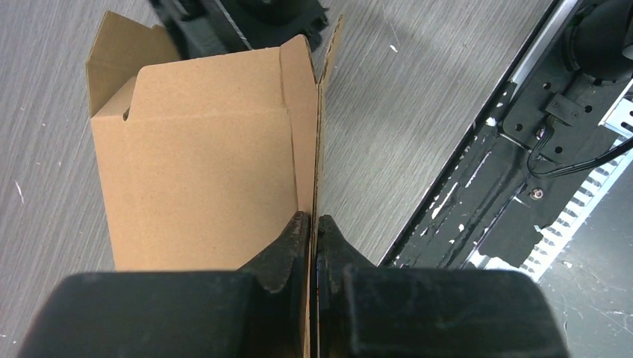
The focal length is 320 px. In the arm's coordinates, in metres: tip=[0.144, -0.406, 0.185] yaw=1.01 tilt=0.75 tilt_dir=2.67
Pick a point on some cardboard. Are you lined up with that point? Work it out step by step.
Cardboard: pixel (207, 123)
Going straight down, the gripper lands at: (327, 178)
Gap right in the picture ≈ -0.053 m
Gap up in the picture ≈ 0.045 m
Picture right, in the arm's axes = (cos(yaw), sin(yaw)) = (cos(1.01), sin(1.01)) = (0.532, 0.847)
Picture up, in the arm's axes = (-sin(yaw), cos(yaw)) = (-0.847, 0.532)
Move = gap right × picture right + gap up × picture up = -0.053 × (0.532, 0.847) + 0.045 × (-0.847, 0.532) = (-0.066, -0.021) m
Goal = tip + move = (0.144, -0.406) + (-0.066, -0.021) = (0.078, -0.427) m
Length of the move = √((-0.066)² + (-0.021)²) = 0.069 m
Lined up (within 0.02 m)? 0.069 ≥ 0.02, so no
